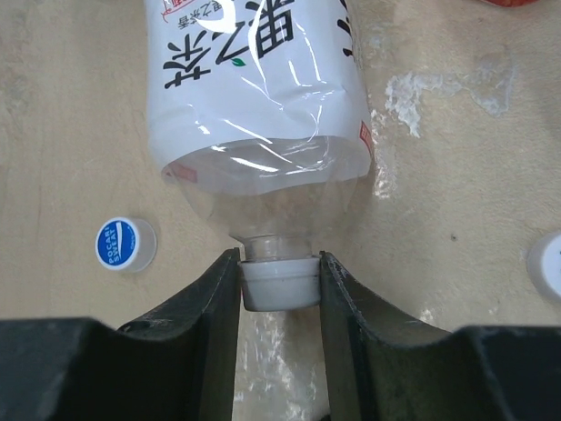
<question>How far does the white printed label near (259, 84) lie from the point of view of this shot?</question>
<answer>11.5 cm</answer>
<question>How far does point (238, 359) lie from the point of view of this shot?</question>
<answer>17.9 cm</answer>
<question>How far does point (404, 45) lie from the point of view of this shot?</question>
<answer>18.0 cm</answer>
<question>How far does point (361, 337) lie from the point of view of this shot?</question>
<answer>6.5 cm</answer>
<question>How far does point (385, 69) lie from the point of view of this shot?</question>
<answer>18.1 cm</answer>
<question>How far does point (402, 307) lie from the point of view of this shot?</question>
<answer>16.2 cm</answer>
